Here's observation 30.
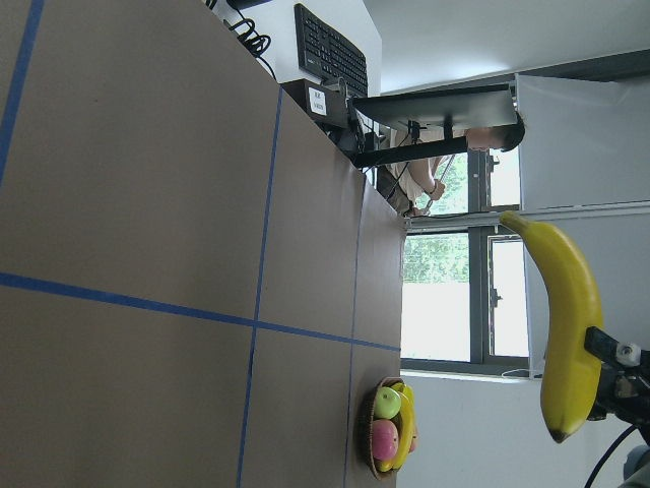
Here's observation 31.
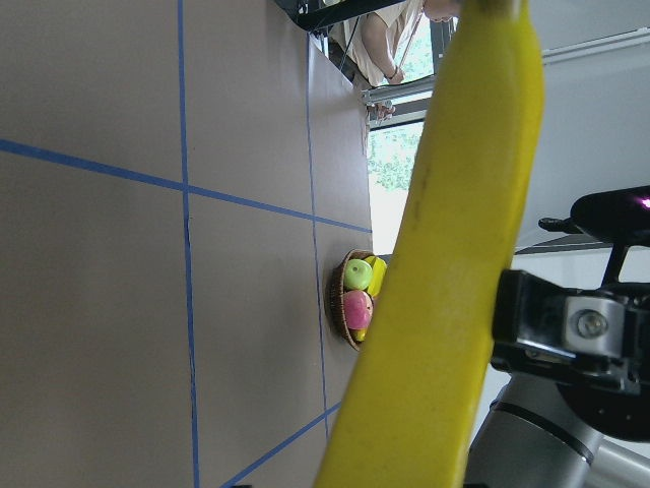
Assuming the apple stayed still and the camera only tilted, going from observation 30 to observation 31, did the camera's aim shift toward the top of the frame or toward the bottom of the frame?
toward the bottom of the frame
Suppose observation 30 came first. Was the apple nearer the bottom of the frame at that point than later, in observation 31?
yes
